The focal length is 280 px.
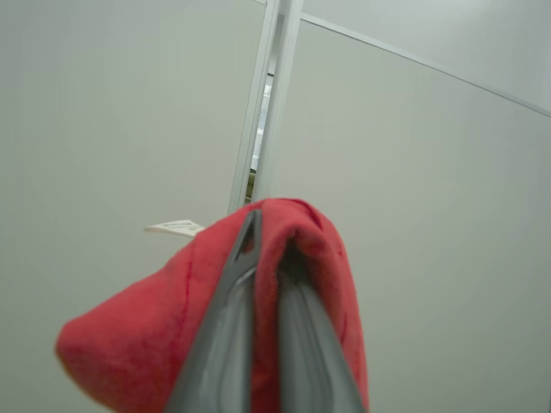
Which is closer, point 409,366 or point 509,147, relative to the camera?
point 409,366

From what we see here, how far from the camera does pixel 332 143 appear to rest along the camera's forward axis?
0.634 meters

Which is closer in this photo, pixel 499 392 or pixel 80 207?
pixel 80 207

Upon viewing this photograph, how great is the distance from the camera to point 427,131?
0.708 meters

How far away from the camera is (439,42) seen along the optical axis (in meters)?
0.721

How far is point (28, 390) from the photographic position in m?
0.436

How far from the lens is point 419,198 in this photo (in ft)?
2.312

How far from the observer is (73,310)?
0.467 metres

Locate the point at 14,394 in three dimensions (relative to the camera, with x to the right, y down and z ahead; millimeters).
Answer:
(-432, 312, 429)

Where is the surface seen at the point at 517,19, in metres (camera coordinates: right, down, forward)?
(0.741, -0.573, 0.826)

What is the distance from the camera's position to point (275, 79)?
603 millimetres

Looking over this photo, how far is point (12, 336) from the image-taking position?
1.422 feet

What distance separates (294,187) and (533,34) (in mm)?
953

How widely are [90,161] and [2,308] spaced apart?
0.281 metres

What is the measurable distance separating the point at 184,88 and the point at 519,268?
99.8 centimetres

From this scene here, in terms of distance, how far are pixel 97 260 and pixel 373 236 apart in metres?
0.576

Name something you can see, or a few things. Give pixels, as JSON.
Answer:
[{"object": "red clothing", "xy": [145, 338]}]

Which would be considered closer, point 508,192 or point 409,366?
point 409,366
